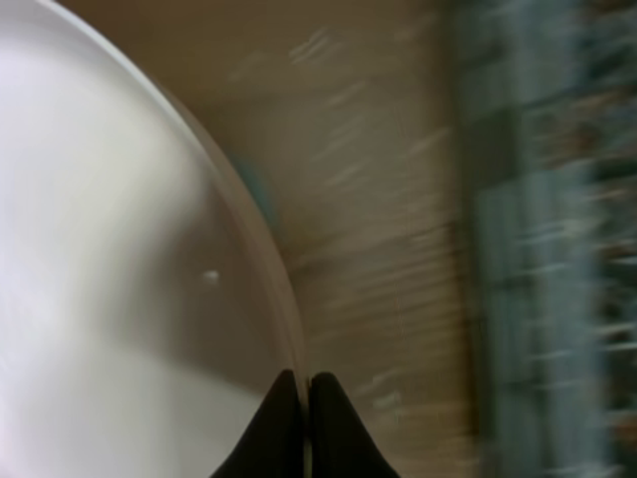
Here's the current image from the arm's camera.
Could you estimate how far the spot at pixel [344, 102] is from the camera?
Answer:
Approximately 26.7 cm
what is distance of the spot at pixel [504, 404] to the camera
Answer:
Approximately 27.2 cm
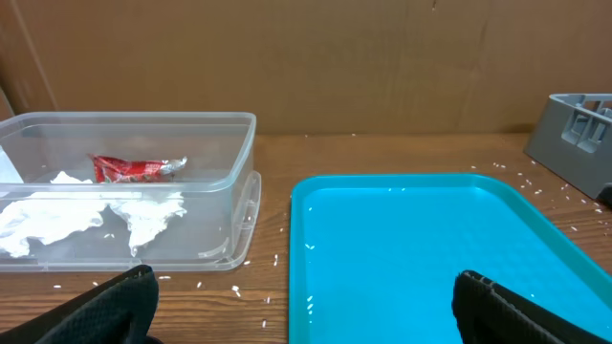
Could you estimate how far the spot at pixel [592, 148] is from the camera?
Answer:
Approximately 44.2 cm
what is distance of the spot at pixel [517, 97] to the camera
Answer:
Approximately 60.2 cm
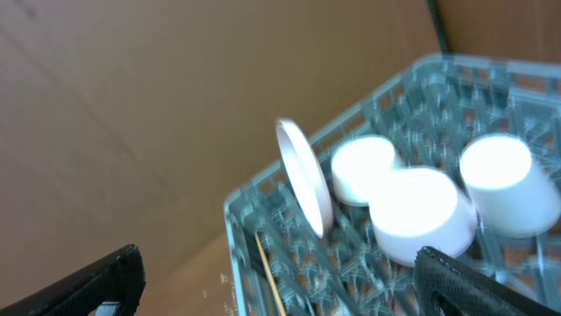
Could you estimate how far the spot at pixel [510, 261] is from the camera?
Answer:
Approximately 30.0 cm
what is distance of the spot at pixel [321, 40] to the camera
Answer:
Approximately 56.6 cm
